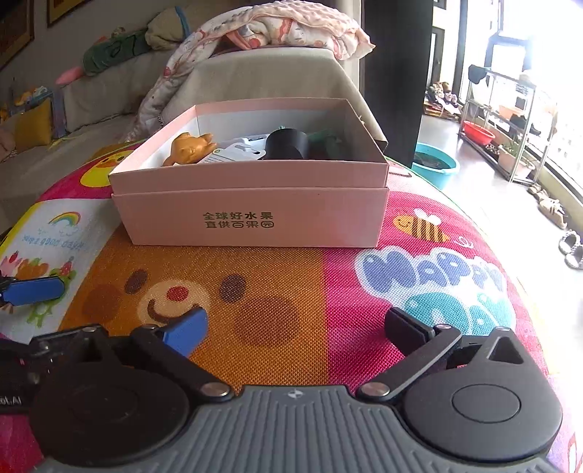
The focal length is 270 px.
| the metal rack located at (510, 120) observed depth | 135.2 cm |
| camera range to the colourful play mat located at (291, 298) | 16.4 cm |
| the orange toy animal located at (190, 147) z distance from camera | 22.1 cm |
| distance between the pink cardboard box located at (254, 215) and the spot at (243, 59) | 34.5 cm |
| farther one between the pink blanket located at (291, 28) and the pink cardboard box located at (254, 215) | the pink blanket |
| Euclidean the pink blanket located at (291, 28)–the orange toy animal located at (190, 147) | 34.4 cm |
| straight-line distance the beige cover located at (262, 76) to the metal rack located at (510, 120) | 199.4 cm |
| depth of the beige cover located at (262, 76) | 37.8 cm |
